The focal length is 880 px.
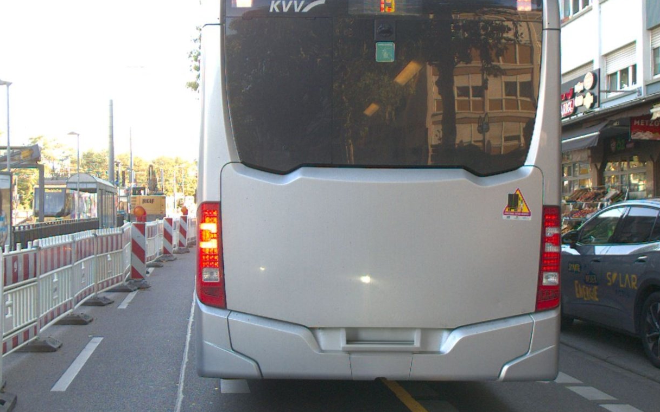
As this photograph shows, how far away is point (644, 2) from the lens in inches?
891

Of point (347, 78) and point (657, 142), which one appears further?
point (657, 142)

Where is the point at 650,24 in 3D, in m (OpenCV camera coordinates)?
(8.06, -4.37, 22.40)

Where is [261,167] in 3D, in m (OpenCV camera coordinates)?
(-0.48, -0.26, 6.10)

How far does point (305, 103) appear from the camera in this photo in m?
5.77

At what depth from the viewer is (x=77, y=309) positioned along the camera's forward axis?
501 inches

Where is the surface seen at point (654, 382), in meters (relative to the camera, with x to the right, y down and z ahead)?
(2.93, 1.53, 8.05)

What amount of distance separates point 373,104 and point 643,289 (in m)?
4.53

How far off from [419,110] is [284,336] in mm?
1691

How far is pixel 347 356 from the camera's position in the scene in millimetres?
5811

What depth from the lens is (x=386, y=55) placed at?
582 centimetres

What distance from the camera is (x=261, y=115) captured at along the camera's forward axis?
18.9ft

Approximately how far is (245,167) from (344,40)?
102 cm

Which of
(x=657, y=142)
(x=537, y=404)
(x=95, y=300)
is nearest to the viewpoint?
(x=537, y=404)

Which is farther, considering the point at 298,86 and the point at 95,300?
the point at 95,300

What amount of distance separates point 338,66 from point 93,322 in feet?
22.7

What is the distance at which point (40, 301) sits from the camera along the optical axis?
362 inches

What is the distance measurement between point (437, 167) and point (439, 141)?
185mm

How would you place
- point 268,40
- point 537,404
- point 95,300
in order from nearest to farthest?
1. point 268,40
2. point 537,404
3. point 95,300

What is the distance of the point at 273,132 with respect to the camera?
5.75m

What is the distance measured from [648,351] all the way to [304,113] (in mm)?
5314

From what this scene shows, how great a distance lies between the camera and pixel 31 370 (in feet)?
26.2

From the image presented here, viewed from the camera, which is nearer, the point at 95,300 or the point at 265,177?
the point at 265,177
